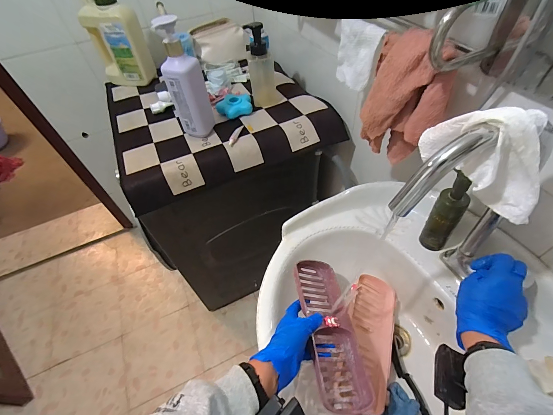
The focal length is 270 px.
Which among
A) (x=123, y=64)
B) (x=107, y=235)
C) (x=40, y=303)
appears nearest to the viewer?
(x=123, y=64)

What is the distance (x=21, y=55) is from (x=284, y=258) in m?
1.049

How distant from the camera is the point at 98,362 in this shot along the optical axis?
3.831 feet

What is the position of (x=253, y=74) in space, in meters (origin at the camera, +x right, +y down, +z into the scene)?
(-0.064, -0.363, 0.745)

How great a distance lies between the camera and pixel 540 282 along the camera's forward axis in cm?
42.9

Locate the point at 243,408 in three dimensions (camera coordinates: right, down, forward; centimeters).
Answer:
(-3.8, 22.8, 31.0)

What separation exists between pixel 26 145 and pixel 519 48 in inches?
115.90

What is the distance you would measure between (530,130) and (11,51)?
1283mm

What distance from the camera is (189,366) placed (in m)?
1.129

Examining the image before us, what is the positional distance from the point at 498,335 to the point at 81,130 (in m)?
1.394

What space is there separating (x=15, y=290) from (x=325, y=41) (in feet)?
5.727

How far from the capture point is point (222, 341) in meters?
1.172

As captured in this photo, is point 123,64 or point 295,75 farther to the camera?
point 295,75

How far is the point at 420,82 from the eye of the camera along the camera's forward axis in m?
0.392

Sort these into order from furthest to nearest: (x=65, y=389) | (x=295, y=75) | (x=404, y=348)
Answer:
(x=65, y=389) > (x=295, y=75) > (x=404, y=348)

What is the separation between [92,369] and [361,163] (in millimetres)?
1361

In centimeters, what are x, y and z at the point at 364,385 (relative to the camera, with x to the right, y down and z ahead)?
(14.0, 28.2, 43.2)

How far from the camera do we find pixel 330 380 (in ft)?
1.399

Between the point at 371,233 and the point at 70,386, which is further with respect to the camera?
the point at 70,386

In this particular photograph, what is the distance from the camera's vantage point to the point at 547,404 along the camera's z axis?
9.73 inches

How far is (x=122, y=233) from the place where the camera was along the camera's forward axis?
1.556 m

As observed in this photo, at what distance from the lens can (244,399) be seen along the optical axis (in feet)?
1.036

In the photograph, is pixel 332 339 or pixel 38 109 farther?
pixel 38 109
